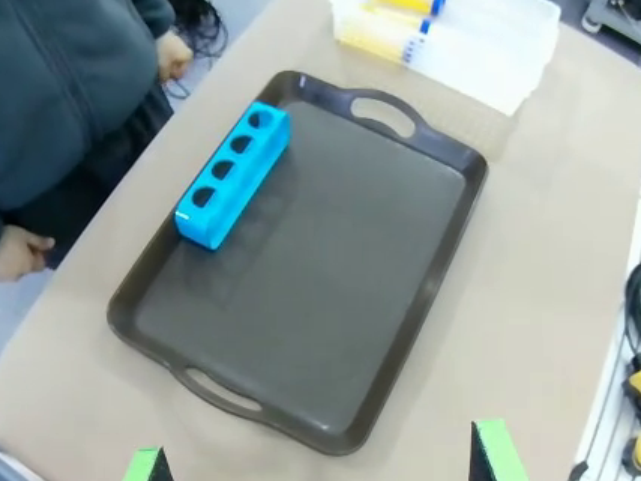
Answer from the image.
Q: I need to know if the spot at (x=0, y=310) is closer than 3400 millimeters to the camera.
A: yes
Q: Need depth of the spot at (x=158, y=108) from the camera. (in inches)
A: 31.5 inches
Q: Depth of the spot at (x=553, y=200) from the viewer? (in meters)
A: 0.654 meters
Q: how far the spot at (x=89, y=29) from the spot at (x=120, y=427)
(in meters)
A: 0.440 meters
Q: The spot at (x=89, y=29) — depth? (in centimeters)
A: 55.5 centimeters
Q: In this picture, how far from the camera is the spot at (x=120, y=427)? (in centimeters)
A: 49.0 centimeters
